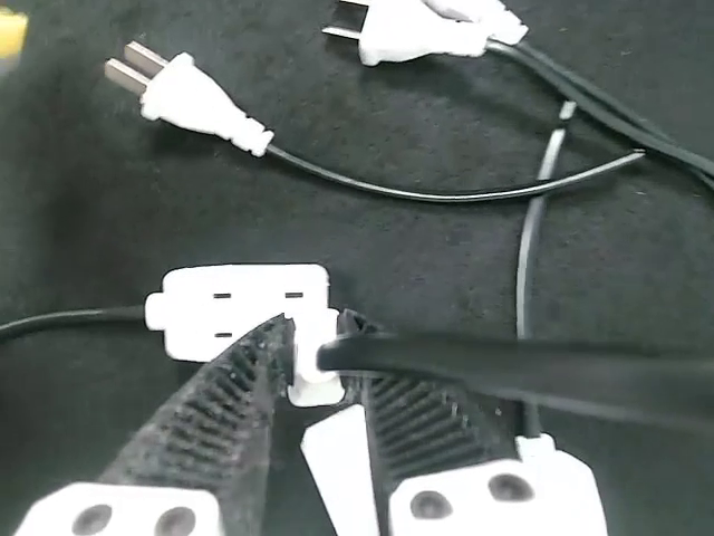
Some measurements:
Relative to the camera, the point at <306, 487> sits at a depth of 17 centimeters.
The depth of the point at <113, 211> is 17 centimeters.
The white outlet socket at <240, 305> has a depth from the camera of 15 centimeters.
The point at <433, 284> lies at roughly 18 centimeters from the camera.
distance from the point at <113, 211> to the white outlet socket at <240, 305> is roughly 6 centimeters
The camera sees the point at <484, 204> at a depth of 18 centimeters.
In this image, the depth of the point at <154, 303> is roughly 15 centimeters.
